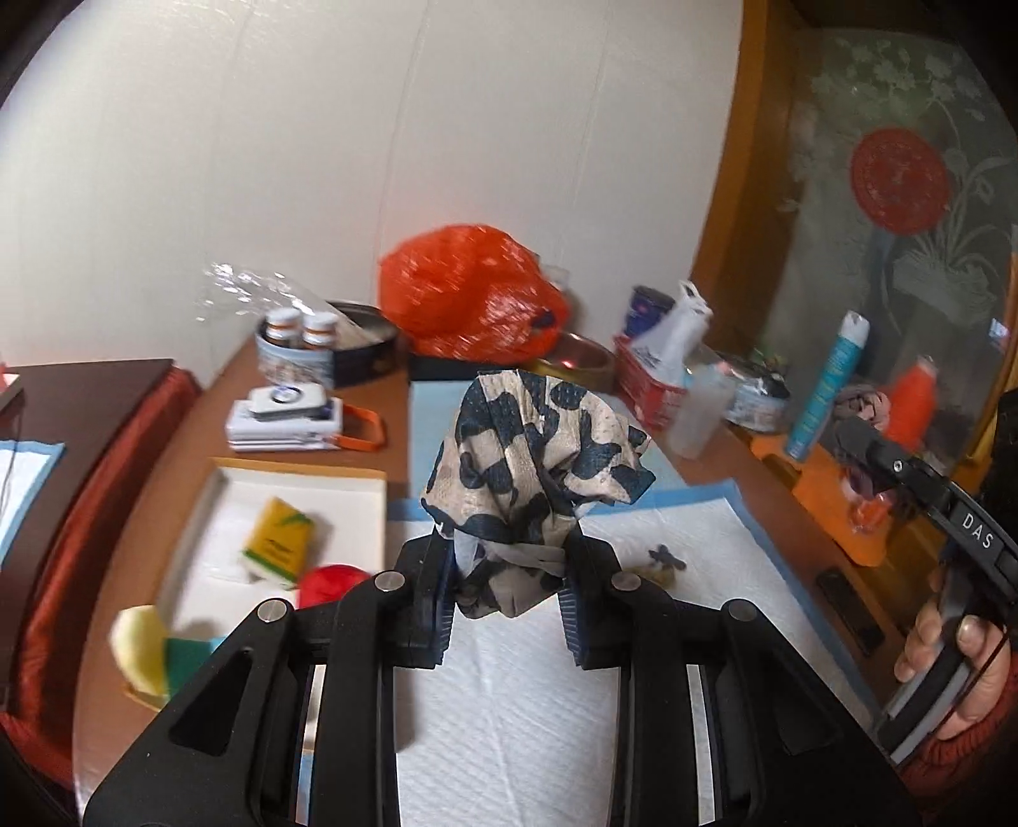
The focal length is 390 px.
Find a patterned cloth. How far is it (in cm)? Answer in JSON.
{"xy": [541, 457], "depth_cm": 9.3}
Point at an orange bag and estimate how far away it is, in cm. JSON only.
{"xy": [470, 292], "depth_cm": 59.5}
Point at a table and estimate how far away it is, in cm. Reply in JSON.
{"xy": [394, 394], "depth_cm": 60.1}
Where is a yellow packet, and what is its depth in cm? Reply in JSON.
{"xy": [280, 546], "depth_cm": 28.5}
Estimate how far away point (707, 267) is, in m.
0.862
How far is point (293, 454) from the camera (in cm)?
43.3
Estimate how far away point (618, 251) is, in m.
0.854
